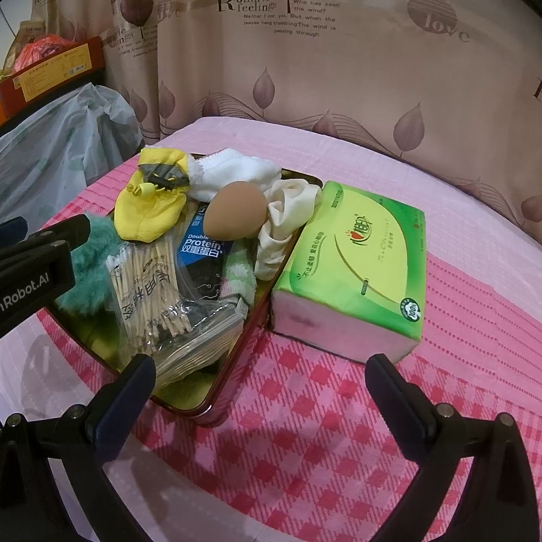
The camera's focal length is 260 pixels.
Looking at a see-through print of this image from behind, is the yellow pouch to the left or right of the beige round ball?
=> right
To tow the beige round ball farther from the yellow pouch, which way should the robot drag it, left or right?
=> right
